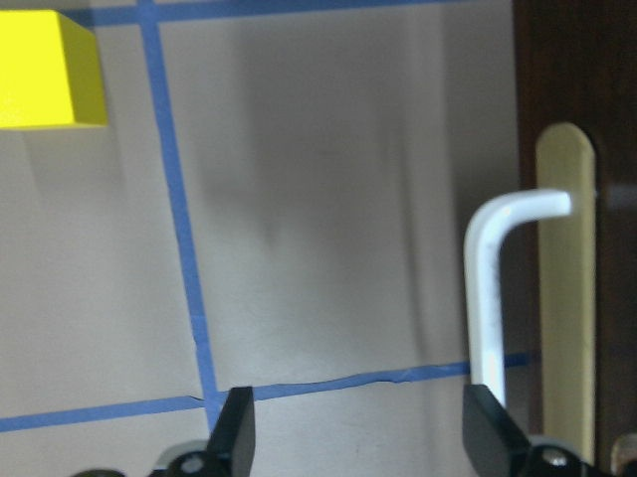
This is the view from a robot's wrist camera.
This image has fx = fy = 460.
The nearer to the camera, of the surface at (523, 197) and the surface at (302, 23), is the surface at (523, 197).
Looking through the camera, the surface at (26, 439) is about 0.304 m away.
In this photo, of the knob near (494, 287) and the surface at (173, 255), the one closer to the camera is the knob near (494, 287).
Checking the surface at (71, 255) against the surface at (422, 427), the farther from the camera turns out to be the surface at (422, 427).
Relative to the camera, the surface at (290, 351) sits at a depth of 0.310 m.
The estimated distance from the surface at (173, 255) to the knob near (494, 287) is 0.203 m.
